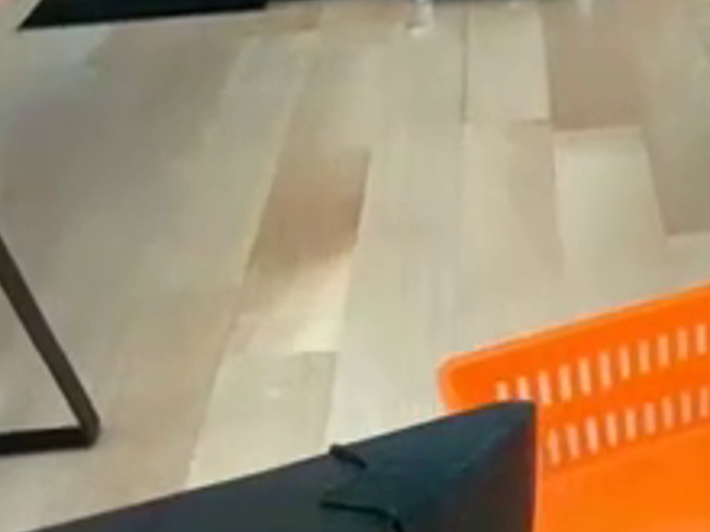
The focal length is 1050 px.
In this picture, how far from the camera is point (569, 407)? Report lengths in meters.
Approx. 0.352 m
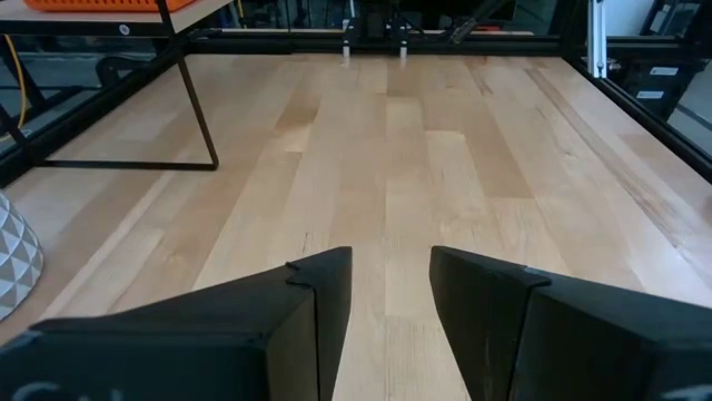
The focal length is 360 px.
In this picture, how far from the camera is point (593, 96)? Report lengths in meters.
Approx. 0.532 m
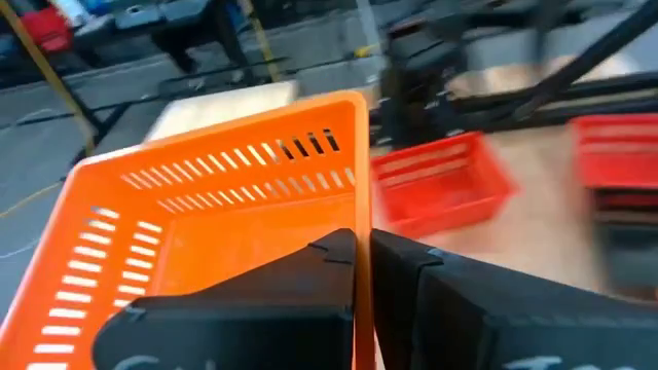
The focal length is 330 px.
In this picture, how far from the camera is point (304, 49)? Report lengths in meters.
Approx. 2.363 m
